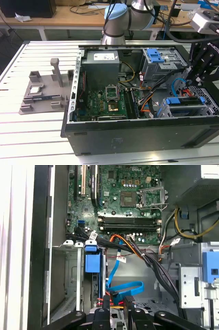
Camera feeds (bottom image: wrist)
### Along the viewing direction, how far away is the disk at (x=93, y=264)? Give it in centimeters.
20.3 cm

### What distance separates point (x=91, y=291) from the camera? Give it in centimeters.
20.6 cm

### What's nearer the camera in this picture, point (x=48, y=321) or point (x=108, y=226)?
Point (x=48, y=321)

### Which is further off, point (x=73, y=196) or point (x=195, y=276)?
Point (x=73, y=196)

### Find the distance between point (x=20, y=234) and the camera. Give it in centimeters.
36.0 cm

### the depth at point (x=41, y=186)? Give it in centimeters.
19.2 cm

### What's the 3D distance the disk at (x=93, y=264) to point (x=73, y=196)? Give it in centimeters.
23.0 cm

